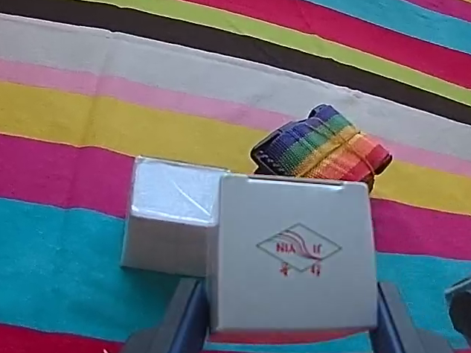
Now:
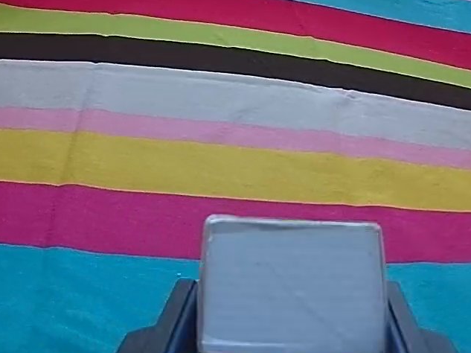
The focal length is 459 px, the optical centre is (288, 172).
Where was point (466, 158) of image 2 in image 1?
[457, 165]
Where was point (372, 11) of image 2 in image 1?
[371, 19]
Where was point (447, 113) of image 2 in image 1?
[439, 122]
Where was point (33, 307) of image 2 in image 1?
[51, 267]
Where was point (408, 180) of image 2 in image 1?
[407, 179]
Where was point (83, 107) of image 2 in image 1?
[101, 72]
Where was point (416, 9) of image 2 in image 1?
[411, 22]
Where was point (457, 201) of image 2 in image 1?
[450, 203]
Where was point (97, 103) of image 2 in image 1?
[115, 71]
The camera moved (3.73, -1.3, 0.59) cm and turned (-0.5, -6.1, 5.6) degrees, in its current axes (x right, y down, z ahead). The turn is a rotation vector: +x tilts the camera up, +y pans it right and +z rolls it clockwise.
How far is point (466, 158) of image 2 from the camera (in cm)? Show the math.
In image 1: (457, 165)
Lens distortion: too large to triangulate
Depth by eye ≈ 33.9 cm
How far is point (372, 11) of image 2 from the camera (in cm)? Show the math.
In image 1: (371, 19)
Lens distortion: too large to triangulate
Depth by eye ≈ 48.2 cm
